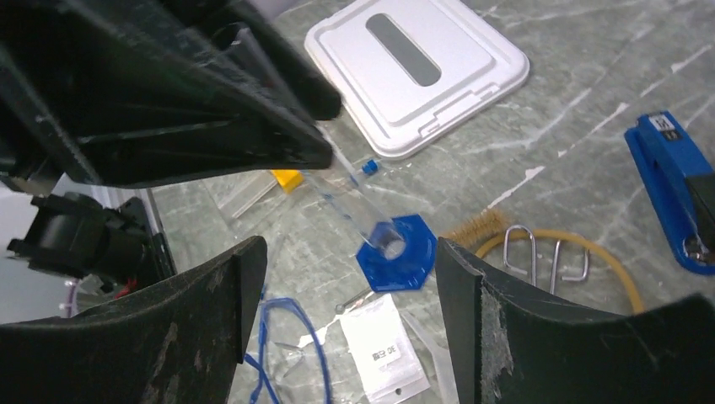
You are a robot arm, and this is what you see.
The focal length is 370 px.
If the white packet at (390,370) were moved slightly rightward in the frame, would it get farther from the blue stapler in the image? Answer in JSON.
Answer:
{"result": "no"}
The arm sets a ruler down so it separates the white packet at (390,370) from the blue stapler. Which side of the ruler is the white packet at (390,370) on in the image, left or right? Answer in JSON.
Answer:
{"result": "left"}
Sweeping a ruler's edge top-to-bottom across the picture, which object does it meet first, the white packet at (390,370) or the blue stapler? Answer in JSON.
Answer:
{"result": "the blue stapler"}
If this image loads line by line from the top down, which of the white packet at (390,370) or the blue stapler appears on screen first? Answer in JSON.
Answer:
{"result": "the blue stapler"}
